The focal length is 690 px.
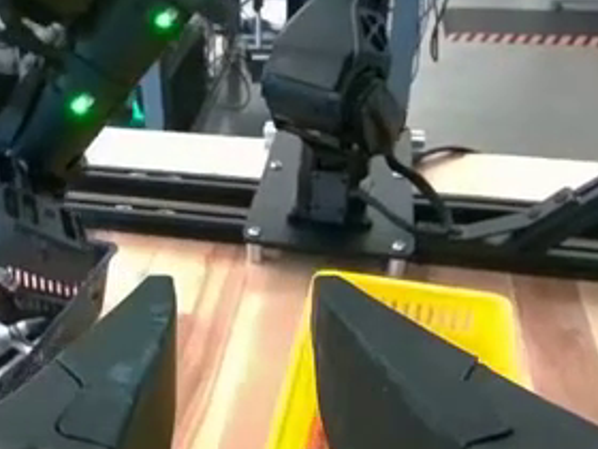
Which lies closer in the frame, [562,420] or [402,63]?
[562,420]

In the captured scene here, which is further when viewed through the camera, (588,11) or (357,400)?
(588,11)

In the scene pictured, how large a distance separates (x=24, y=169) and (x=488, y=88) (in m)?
2.866

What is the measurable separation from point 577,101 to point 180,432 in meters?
2.808

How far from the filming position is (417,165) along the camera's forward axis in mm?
664

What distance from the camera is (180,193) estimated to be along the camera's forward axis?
0.601 metres

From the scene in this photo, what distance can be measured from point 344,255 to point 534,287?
0.136m

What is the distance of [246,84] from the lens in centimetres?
251.3

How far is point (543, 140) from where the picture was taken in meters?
2.600

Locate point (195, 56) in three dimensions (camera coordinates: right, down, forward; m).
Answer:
(-0.320, -0.515, 2.084)

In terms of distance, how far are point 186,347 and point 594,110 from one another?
2.707 metres

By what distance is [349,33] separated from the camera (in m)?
0.456

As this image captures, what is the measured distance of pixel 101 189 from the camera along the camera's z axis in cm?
60.7

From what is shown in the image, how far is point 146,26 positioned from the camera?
0.307m

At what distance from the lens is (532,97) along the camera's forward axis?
2928mm

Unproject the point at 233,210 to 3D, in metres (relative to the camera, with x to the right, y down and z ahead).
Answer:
(-0.055, -0.012, 0.572)

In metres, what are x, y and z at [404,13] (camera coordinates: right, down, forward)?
(0.212, -0.433, 1.453)

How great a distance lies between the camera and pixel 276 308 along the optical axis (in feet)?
1.619

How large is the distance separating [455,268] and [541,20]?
3.498 meters

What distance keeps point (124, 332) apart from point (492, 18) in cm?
391.6

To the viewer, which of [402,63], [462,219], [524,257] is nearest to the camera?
[524,257]

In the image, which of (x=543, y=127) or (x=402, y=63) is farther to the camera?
(x=543, y=127)

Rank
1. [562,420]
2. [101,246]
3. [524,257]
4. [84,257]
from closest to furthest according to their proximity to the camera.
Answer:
[562,420]
[84,257]
[101,246]
[524,257]
